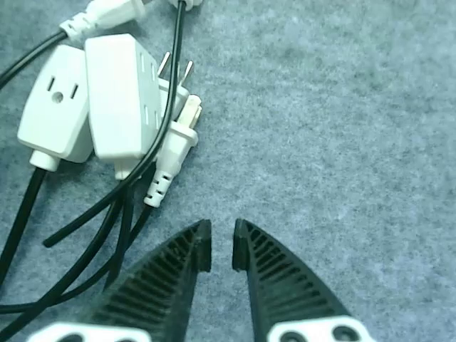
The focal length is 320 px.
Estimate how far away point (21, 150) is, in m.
0.163
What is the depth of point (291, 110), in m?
0.168
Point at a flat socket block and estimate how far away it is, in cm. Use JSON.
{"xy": [117, 100], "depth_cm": 13.3}
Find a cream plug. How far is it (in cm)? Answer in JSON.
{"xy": [175, 146], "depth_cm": 15.0}
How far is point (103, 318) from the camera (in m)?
0.080
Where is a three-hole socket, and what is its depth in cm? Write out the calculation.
Location: (54, 107)
Endpoints: (50, 155), (79, 49)
Span in pixels = sqrt((79 - 50)^2 + (155 - 49)^2) = 110 px
Physical span: about 5.0 cm
Depth = focal length * physical span / span in pixels = 320 * 5.0 / 110 = 14.5 cm
